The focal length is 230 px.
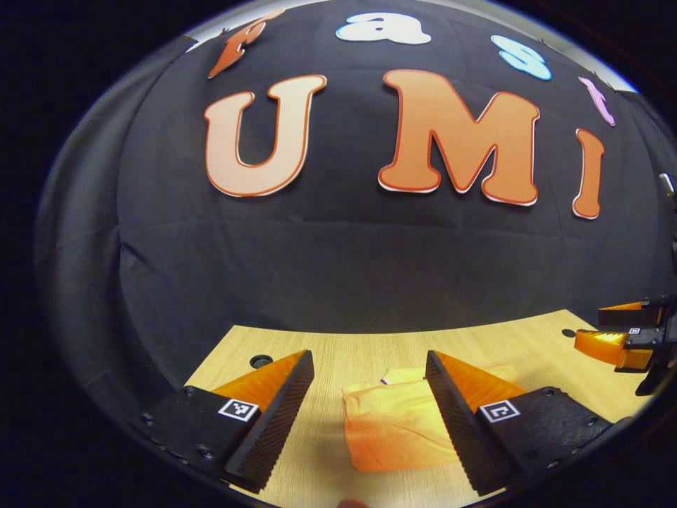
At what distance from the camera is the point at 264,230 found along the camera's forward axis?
428 millimetres

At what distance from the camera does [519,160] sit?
0.31 meters

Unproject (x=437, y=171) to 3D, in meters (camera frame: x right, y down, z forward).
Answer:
(0.173, -0.173, 0.354)

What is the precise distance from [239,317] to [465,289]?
55.4 centimetres

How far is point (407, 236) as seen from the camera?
1.344ft

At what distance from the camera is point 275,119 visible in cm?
35.4

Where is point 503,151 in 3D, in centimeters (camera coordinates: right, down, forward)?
(31.3, -23.6, 31.0)

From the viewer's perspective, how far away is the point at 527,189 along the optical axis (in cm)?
32.9

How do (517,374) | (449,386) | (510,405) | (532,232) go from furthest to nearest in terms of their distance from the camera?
1. (532,232)
2. (517,374)
3. (449,386)
4. (510,405)

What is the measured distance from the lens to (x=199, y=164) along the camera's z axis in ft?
1.27

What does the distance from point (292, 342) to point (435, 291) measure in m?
0.38

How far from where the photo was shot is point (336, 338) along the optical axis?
0.54 m

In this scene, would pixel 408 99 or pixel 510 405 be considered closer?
pixel 510 405

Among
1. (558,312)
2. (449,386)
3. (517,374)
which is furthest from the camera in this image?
(558,312)

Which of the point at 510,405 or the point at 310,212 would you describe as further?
the point at 310,212

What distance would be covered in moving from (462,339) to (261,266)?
0.52m

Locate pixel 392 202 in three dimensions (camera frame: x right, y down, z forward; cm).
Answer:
(9.5, -10.6, 38.9)

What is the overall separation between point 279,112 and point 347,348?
59.7 cm

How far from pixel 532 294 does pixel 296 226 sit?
2.035ft

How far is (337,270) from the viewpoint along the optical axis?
0.45 metres

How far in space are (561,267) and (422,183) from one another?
0.48 metres

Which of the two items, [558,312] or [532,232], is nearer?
[532,232]

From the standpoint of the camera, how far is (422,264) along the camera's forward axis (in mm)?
429
